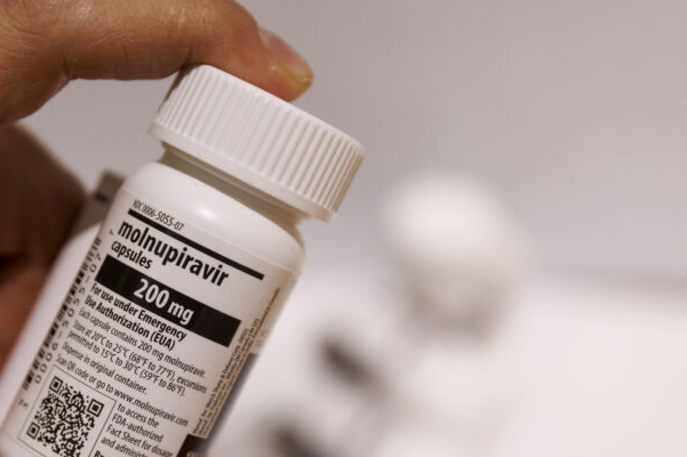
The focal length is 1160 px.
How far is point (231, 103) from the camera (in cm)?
21.7
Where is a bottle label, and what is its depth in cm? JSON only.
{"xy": [145, 355], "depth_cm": 21.3}
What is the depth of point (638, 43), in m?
0.311
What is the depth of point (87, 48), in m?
0.221
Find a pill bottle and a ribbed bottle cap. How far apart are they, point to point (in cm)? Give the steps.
Pill bottle: at (172, 302), depth: about 21.2 cm
Ribbed bottle cap: at (260, 141), depth: about 21.4 cm
Gap in the image plane: about 3.4 cm
Depth gap = 21.4 - 21.2 = 0.2 cm
Straight-line distance = sqrt(gap in the image plane^2 + depth gap^2) = sqrt(3.4^2 + 0.2^2) = 3.4 cm
